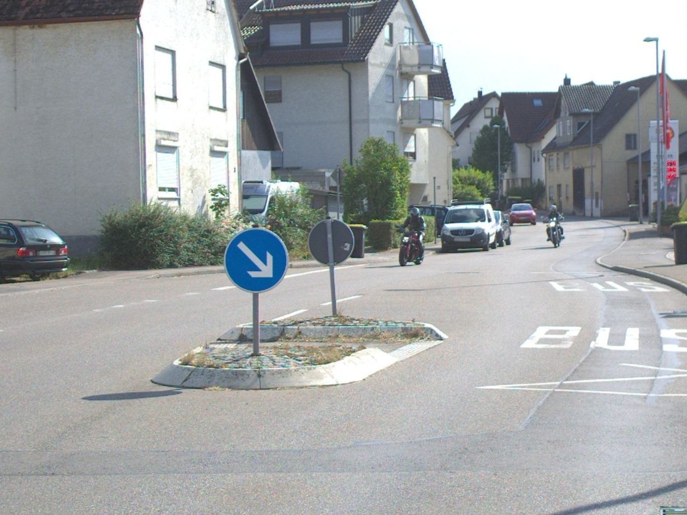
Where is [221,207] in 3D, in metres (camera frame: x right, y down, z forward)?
(-3.68, -1.49, 51.96)

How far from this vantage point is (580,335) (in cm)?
2224

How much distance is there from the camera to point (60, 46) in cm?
4686

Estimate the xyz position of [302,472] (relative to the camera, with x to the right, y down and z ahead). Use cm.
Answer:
(-26, 131, 1062)

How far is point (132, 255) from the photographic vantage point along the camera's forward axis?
44.3 meters

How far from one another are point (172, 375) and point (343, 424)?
4183 millimetres

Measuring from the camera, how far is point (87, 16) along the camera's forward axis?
152ft

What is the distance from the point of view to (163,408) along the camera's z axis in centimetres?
1401

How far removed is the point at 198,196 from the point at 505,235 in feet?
61.3

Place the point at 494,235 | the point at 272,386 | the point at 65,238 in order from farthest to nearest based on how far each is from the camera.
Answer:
the point at 494,235, the point at 65,238, the point at 272,386

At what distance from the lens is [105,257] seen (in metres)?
46.7

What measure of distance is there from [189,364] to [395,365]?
223cm

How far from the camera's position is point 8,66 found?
4718 cm

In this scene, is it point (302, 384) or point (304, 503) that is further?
point (302, 384)

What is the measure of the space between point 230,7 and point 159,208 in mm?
10718

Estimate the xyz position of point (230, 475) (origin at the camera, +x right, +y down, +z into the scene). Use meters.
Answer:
(-0.69, 1.31, 10.48)

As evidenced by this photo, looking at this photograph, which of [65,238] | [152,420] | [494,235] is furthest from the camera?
[494,235]

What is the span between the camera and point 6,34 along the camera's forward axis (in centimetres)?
4714

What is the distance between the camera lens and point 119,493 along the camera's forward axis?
990cm

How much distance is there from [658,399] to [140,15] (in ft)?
108

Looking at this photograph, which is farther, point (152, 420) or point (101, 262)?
point (101, 262)

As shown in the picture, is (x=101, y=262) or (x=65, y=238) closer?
(x=65, y=238)

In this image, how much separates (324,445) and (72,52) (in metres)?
36.2
